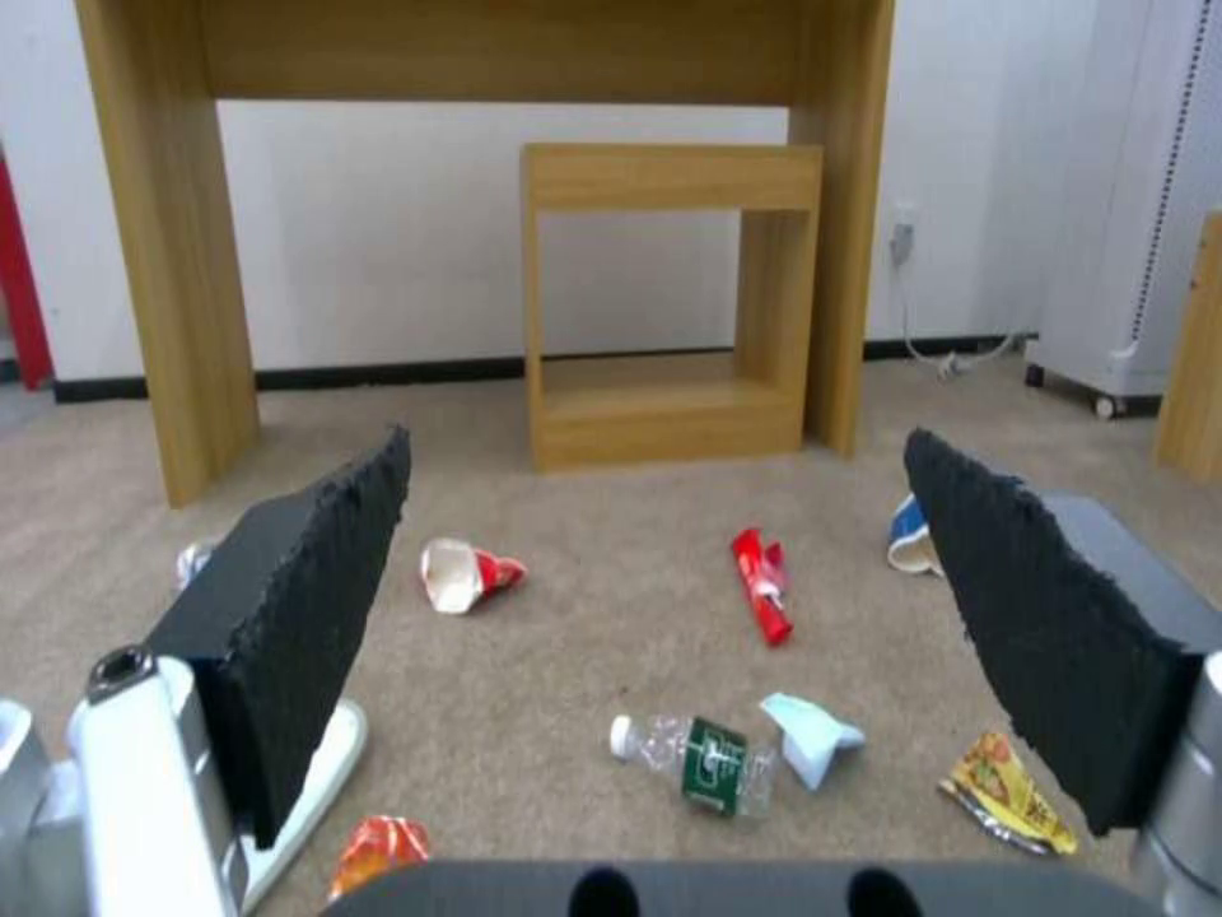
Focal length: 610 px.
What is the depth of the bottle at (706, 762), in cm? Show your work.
True size ≈ 16.7 cm
Edges: (614, 721), (770, 792)
Size in the image = √((770 − 614)² + (792 − 721)²) = 171 px
Distance = focal length × true size ÷ size in the image = 610 × 16.7 ÷ 171 = 59.6 cm
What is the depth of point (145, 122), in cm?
105.2
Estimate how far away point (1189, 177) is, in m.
1.396
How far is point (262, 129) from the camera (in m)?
1.590
